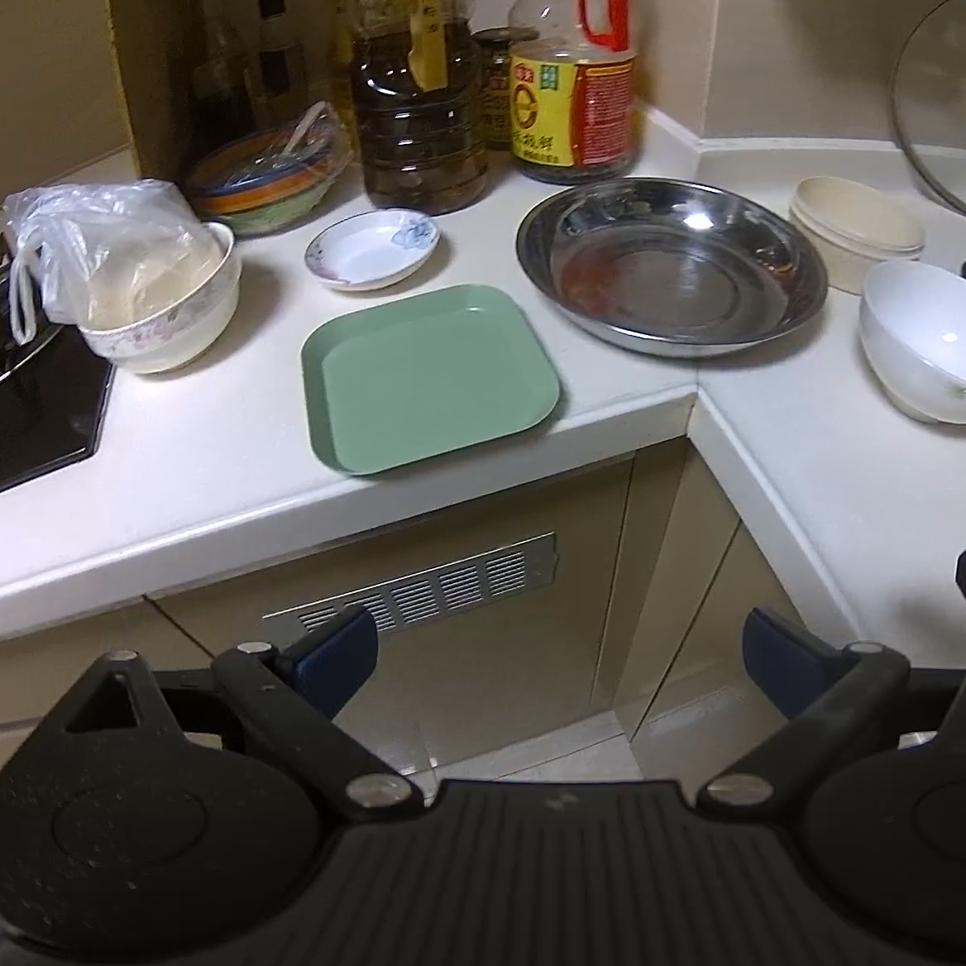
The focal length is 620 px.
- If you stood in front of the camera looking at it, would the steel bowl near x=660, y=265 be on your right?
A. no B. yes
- A
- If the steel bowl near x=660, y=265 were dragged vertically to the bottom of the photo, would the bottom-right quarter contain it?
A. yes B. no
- A
